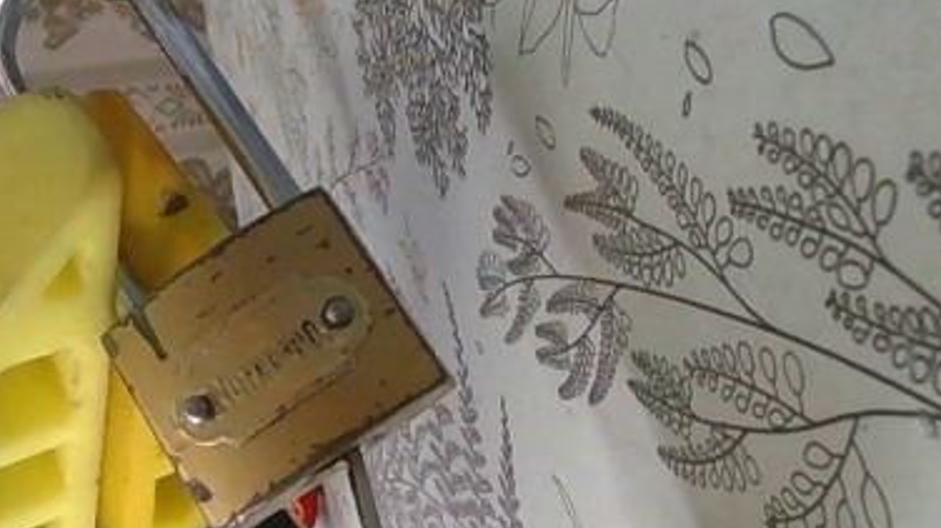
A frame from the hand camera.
The brass padlock seen at (x=276, y=351) measures 2.8 cm across.
The distance between the lens and the brass padlock seen at (x=276, y=351) is 9.8 cm.
